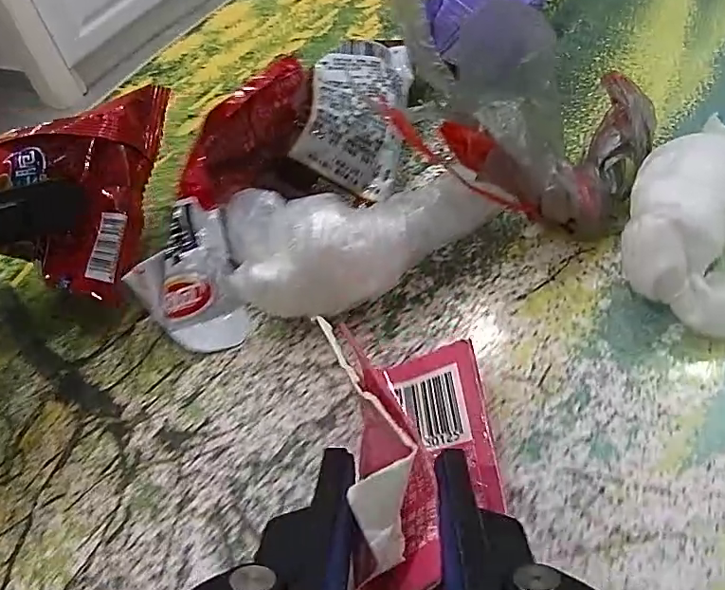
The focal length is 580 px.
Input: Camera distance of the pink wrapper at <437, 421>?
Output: 0.132 m
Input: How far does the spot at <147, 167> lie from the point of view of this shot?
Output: 0.197 m
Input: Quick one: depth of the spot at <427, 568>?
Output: 0.101 m
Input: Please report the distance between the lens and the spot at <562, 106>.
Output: 0.214 m
